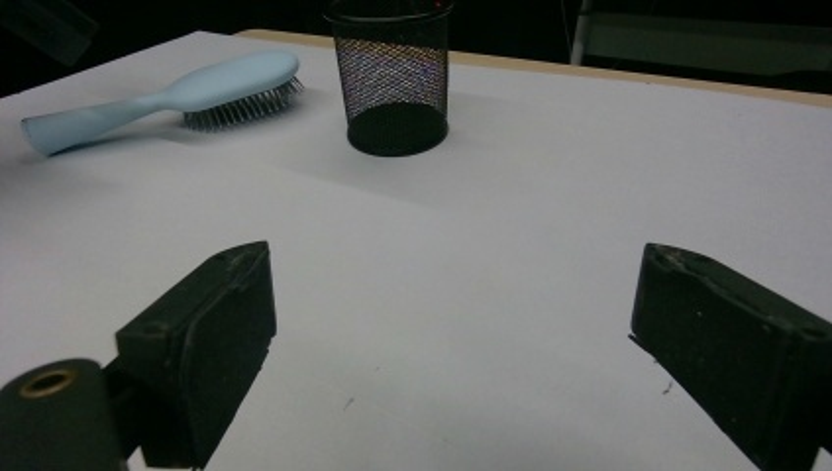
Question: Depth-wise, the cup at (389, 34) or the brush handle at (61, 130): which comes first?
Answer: cup

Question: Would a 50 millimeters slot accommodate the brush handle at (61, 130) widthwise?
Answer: Yes.

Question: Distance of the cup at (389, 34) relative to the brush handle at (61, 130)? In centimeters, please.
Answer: 28.8

